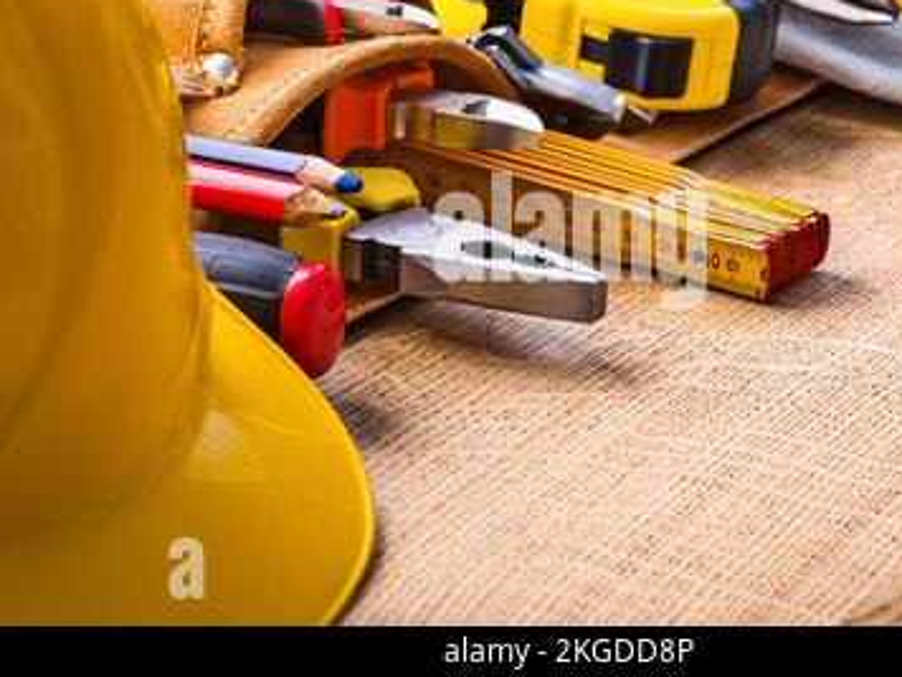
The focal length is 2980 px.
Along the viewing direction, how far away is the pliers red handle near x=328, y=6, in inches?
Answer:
33.8 in
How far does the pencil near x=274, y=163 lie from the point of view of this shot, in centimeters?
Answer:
78.6 cm
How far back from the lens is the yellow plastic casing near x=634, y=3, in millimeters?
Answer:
934 mm
